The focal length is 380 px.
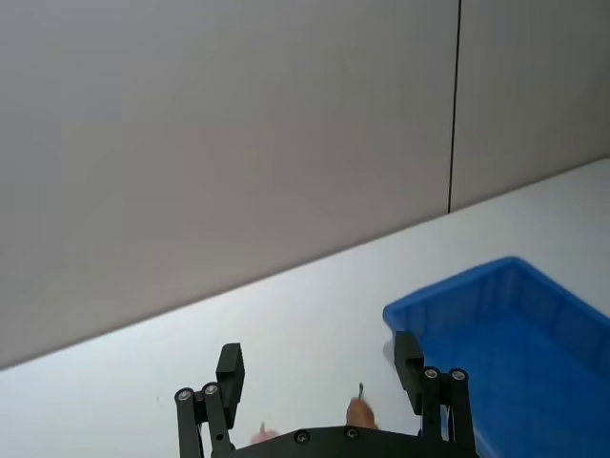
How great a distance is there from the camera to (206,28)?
1.312 ft

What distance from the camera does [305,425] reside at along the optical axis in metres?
0.373

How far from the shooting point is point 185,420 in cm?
14.8

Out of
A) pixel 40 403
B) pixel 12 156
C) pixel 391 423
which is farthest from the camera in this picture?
pixel 40 403

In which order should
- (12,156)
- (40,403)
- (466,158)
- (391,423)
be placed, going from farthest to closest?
(466,158), (40,403), (12,156), (391,423)

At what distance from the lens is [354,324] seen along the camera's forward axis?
46.9cm

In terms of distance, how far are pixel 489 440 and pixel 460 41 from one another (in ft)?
1.569

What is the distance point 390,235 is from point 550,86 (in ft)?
1.148

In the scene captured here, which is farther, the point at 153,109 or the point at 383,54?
the point at 383,54

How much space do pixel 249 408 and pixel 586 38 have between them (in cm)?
71.5

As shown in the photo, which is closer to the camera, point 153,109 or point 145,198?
point 153,109

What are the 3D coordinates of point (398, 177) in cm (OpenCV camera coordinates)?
(14.2, -7.1, 57.7)

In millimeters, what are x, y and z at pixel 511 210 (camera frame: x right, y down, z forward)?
(339, -23, 618)

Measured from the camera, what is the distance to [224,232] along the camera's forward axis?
1.697ft

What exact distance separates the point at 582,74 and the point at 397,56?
0.355 metres

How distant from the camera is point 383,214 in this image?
1.966 feet

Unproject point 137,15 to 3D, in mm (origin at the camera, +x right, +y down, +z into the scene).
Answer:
(-170, -210, 374)

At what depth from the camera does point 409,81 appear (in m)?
0.510

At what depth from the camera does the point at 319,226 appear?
567 millimetres

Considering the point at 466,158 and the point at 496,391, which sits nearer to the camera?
the point at 496,391

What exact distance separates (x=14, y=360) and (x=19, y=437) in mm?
136

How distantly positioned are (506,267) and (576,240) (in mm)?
203

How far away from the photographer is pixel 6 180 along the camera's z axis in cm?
39.9
